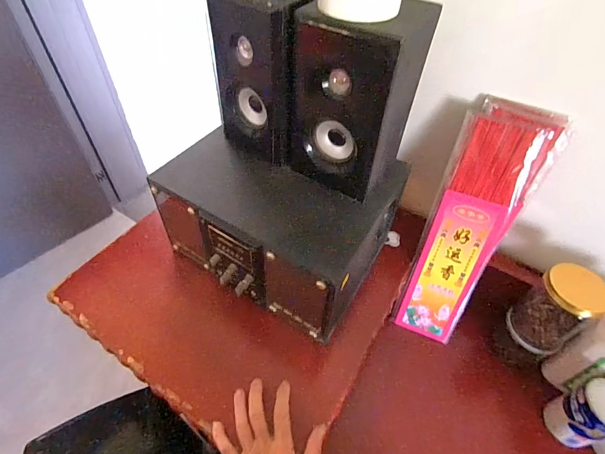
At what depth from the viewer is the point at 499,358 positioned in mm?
654

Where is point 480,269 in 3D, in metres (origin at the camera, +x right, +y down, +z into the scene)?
(0.290, 0.067, 0.583)

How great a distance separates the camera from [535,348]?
56.8 cm

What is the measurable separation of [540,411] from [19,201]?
6.050 feet

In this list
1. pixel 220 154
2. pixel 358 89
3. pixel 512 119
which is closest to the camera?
pixel 358 89

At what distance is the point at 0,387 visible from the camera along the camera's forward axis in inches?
58.36

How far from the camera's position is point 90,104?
1.39 metres

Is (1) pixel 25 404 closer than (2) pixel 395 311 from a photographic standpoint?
No

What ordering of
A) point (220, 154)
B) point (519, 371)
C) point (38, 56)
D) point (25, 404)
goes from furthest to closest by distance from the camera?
point (25, 404) > point (38, 56) > point (519, 371) > point (220, 154)

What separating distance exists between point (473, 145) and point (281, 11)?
332 millimetres

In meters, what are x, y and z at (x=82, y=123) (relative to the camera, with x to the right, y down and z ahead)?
(-0.906, -0.427, 1.413)

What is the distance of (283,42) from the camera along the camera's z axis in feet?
1.27

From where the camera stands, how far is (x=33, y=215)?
1508 millimetres

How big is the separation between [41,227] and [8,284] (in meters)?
0.27

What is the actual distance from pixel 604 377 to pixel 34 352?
1927 millimetres

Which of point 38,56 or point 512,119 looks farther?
point 38,56

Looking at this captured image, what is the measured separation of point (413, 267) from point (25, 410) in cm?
172.4

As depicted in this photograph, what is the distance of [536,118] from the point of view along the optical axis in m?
0.48

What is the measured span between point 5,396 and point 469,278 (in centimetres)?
184.5

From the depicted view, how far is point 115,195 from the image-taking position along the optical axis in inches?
65.01

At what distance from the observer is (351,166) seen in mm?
463

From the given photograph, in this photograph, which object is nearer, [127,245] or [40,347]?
[127,245]

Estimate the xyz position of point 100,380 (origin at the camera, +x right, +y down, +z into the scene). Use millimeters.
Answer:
(-695, 521, 1236)
